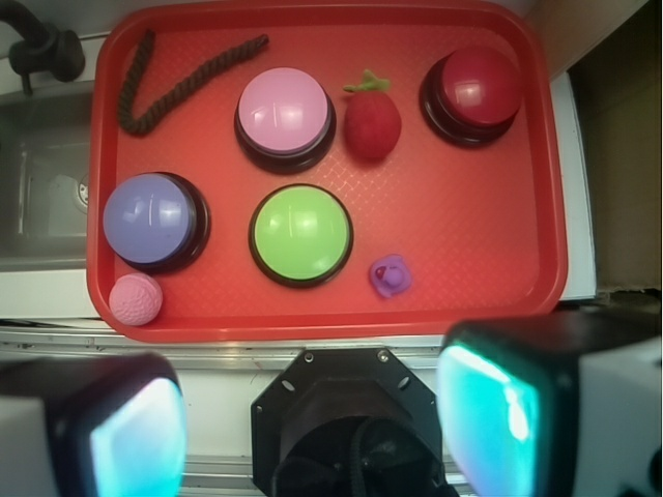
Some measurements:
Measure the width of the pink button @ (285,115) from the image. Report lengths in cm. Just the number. 7.4
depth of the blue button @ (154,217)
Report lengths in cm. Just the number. 25.3
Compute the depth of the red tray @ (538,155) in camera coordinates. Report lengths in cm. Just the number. 29.9
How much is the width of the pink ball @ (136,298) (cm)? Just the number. 3.9
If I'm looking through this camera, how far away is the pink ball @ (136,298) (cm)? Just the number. 25.1
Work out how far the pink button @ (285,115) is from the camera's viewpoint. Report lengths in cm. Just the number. 26.8
